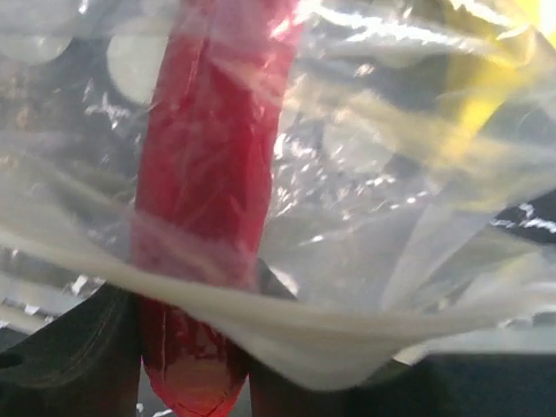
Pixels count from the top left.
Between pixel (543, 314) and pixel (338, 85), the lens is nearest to pixel (338, 85).
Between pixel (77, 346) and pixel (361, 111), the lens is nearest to pixel (77, 346).
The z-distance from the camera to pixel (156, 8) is 16.9 centimetres.
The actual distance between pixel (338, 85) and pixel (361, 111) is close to 1.4 centimetres.
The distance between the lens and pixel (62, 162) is 17.7 centimetres.
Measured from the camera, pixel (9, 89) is 16.3 centimetres away.
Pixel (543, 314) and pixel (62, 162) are 22.2 centimetres apart.
